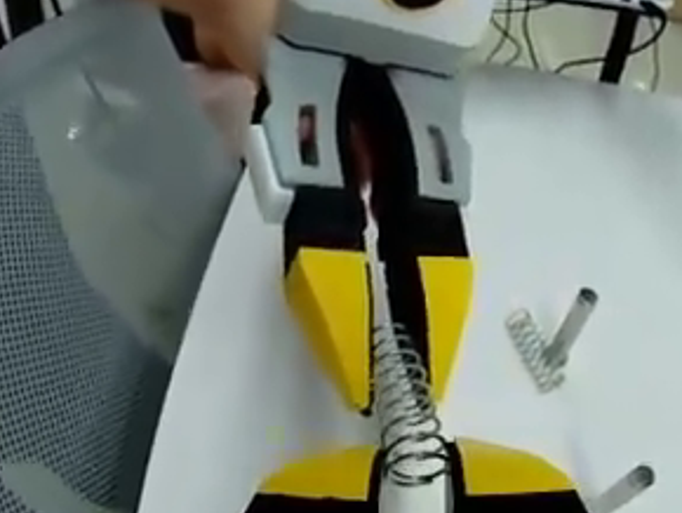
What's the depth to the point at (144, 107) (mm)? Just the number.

305

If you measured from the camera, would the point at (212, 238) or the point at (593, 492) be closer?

point at (593, 492)

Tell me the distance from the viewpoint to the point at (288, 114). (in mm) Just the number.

173

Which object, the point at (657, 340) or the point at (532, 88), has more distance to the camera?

point at (532, 88)

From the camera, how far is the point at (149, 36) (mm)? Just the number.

307

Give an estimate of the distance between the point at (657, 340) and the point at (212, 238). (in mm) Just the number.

321

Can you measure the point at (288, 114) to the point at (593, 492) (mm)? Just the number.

233

